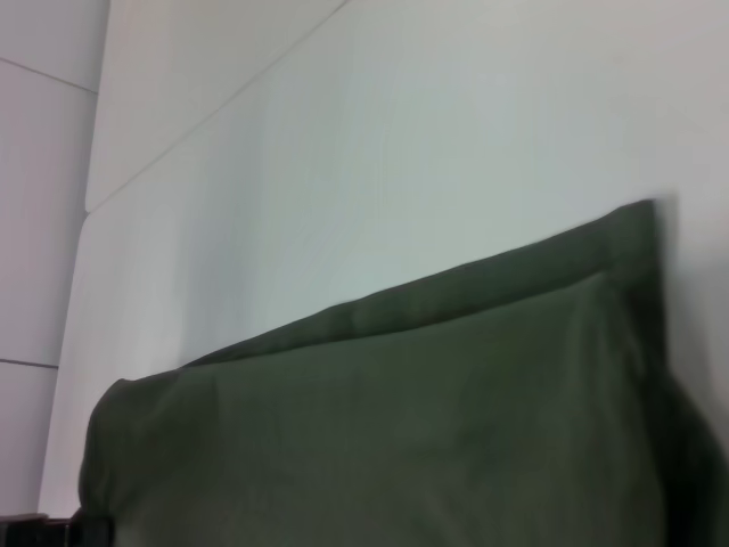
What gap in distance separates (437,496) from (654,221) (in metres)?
0.147

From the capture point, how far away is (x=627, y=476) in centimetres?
25.0

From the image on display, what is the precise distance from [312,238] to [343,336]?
0.088 meters

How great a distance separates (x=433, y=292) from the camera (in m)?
0.352

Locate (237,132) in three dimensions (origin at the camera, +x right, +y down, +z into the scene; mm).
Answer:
(-115, -122, 594)

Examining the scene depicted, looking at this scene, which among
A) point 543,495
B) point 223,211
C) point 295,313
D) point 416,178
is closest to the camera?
point 543,495

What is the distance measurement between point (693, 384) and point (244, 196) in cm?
39.3

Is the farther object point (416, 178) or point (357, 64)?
point (357, 64)

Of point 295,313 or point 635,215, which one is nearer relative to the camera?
point 635,215

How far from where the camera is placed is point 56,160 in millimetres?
951

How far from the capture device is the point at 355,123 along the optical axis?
453 millimetres

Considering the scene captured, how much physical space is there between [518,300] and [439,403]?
2.39 inches

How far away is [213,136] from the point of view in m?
0.634

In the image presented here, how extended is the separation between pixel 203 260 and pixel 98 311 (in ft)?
0.921

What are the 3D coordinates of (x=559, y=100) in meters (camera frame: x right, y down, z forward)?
(0.087, -0.081, 0.322)

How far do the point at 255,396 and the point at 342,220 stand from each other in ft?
0.408

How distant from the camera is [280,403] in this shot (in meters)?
0.411

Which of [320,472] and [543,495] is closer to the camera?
[543,495]

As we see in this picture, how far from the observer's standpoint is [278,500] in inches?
15.34

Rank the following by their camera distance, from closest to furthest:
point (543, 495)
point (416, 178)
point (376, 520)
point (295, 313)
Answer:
point (543, 495) → point (376, 520) → point (416, 178) → point (295, 313)

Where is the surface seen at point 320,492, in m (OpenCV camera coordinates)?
(-0.027, 0.113, 0.360)

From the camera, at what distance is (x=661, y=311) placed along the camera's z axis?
0.259 metres

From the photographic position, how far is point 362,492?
336 mm
